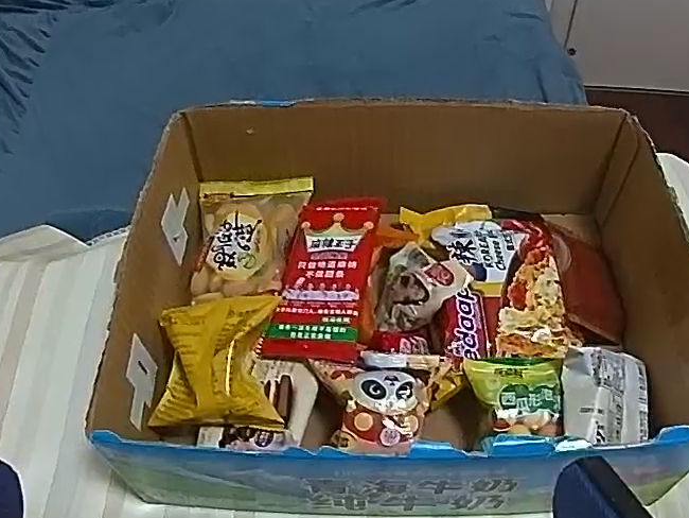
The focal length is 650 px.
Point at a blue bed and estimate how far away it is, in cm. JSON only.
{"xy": [260, 59], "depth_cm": 121.7}
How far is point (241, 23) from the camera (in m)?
1.30
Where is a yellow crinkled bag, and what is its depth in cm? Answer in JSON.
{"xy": [214, 364], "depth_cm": 36.3}
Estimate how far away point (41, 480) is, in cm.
38.8
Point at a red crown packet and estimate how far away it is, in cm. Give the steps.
Position in the image: (329, 277)
Edge pixels: (285, 271), (368, 285)
Size in the image = sqrt((368 - 285)^2 + (285 - 271)^2) = 84 px
True size: about 5.6 cm
Depth = focal length * true size / size in the image = 650 * 5.6 / 84 = 43.3 cm
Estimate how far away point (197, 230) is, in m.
0.49
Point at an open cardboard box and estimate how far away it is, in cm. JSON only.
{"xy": [663, 229], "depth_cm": 36.7}
